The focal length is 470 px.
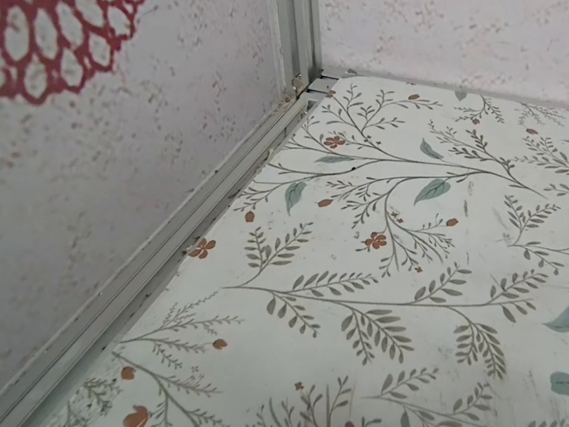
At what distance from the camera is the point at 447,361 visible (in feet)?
0.74

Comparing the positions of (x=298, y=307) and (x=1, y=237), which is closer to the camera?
(x=298, y=307)

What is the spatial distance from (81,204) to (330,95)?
21.8 cm

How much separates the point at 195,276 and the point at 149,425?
3.28 inches

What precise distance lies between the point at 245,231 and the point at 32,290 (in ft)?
0.42

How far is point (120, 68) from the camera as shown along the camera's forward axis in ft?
1.10

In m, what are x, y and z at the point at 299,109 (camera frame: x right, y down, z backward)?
(0.016, -0.092, -0.444)

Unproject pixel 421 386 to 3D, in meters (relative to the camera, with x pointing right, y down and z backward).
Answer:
(0.065, 0.076, -0.218)

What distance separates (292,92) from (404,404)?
36.5cm

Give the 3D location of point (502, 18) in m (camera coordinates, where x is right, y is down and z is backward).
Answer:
(0.195, -0.164, -0.394)

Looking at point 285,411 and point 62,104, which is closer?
point 285,411

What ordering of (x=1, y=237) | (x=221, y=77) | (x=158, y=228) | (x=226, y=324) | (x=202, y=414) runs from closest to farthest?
(x=202, y=414), (x=226, y=324), (x=1, y=237), (x=158, y=228), (x=221, y=77)

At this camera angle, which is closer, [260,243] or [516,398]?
[516,398]

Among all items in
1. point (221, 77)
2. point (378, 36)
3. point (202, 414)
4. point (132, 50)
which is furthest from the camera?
point (378, 36)

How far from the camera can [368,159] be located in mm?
350

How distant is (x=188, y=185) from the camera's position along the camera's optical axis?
0.42 metres

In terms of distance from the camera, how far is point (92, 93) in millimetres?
320

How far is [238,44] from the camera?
0.44 meters

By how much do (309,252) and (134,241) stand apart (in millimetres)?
155

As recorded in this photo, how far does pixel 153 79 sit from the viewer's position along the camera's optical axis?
361mm

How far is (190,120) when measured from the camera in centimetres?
40.5

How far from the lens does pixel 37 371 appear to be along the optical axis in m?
0.32

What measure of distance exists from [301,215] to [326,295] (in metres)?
0.07
